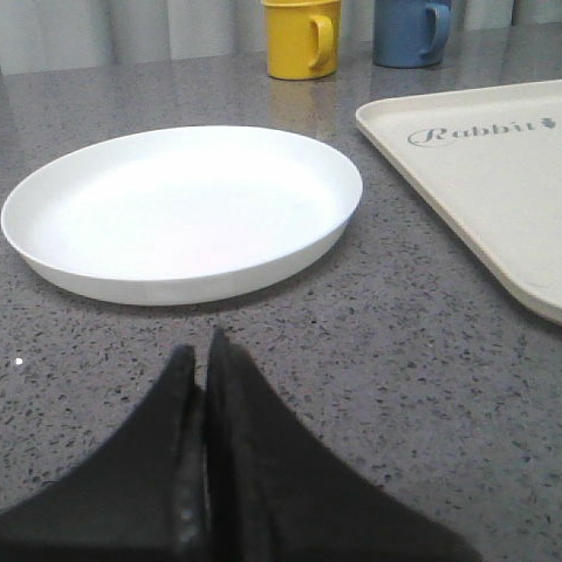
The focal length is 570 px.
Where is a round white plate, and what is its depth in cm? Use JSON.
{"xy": [183, 212], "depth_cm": 32.0}
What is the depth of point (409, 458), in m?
0.17
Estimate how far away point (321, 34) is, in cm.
50.9
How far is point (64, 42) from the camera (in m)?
0.66
